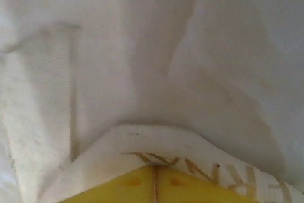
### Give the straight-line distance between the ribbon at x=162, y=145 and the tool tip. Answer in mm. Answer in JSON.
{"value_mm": 18}

